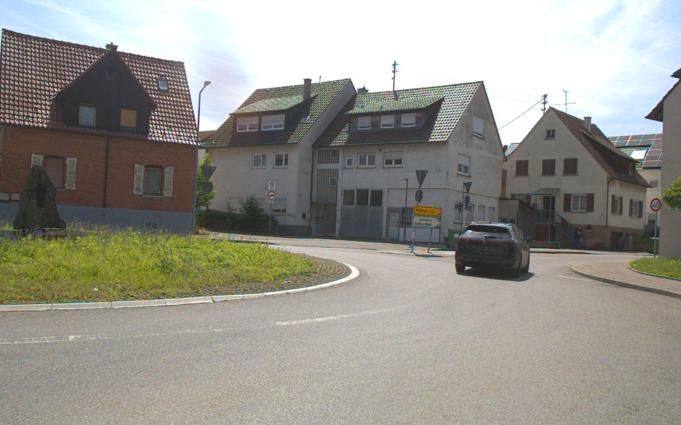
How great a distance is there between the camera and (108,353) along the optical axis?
6458mm

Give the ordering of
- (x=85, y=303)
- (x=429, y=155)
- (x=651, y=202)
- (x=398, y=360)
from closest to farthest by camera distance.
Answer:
(x=398, y=360), (x=85, y=303), (x=651, y=202), (x=429, y=155)

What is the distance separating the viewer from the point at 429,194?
4081 cm

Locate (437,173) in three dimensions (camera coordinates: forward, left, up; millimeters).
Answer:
(40407, -6203, 2351)

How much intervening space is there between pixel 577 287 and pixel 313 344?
10.4 metres

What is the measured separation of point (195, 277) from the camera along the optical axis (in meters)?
10.9

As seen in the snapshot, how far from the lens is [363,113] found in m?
45.1

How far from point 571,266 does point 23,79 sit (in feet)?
89.0

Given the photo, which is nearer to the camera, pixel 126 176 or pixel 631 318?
pixel 631 318

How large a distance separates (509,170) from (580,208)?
6.70 meters

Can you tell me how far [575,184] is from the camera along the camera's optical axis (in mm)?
48642

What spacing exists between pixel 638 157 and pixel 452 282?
5023cm

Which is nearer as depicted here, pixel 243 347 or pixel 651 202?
pixel 243 347

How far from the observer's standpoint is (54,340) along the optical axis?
690 centimetres

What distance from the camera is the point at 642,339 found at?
857cm

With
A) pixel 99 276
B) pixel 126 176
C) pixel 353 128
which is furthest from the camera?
pixel 353 128

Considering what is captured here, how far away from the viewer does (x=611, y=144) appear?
53.2 meters

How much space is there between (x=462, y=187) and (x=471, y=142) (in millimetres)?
3150

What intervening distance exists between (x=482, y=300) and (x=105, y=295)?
648cm

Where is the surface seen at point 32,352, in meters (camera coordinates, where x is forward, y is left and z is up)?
(6.38, 3.11, -1.35)

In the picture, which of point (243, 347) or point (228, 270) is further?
point (228, 270)

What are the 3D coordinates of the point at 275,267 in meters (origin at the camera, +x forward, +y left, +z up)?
(13.57, 1.40, -1.12)

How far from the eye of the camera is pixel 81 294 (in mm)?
9279
